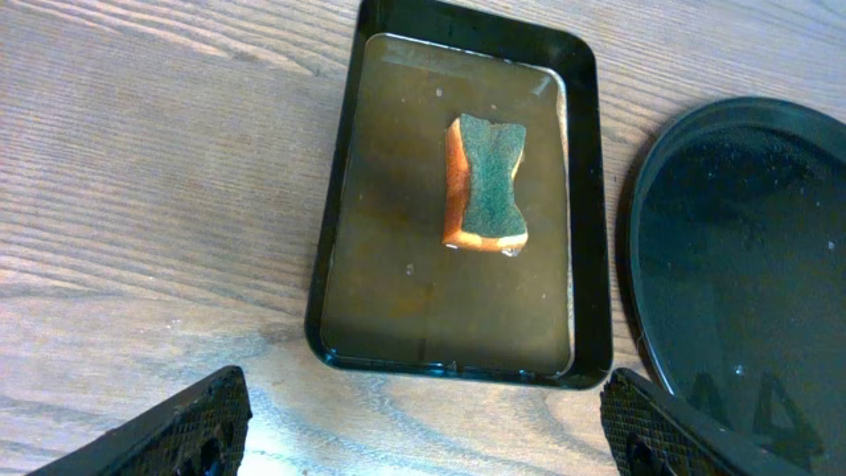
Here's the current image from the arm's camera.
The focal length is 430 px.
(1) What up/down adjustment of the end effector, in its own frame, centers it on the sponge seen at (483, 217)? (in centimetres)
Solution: down 3.9 cm
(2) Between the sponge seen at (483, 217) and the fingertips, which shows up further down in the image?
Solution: the fingertips
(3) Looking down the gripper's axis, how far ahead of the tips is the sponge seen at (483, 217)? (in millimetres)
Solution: 187 mm
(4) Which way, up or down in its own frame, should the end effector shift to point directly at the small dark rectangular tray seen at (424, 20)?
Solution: up
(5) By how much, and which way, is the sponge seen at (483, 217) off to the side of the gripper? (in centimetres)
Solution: right 3.7 cm
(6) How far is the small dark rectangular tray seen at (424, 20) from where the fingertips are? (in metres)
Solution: 0.310 m
